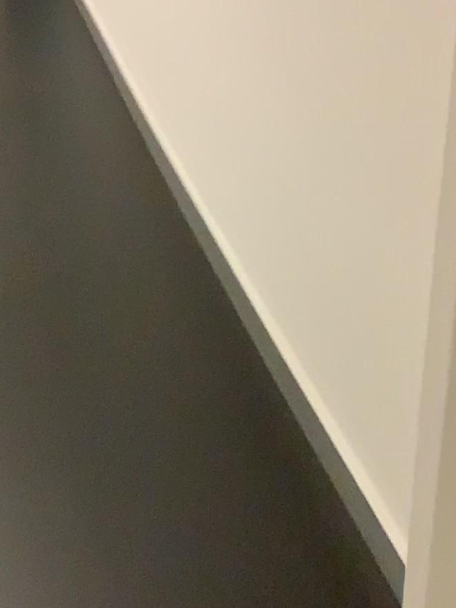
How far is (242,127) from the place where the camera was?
6.09 feet

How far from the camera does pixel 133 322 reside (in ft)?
6.72

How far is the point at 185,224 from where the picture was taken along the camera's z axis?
2.34 m

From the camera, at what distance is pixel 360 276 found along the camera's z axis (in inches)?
56.9

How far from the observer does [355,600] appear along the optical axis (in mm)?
1454

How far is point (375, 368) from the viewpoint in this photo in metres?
1.44

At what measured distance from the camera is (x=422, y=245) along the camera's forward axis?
1208 mm

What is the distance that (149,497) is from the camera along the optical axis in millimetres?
1651

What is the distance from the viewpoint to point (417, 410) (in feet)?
3.87

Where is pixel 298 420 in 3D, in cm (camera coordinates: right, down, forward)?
(11, 19, 177)

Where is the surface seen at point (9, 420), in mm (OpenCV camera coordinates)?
(-361, 193, 1812)
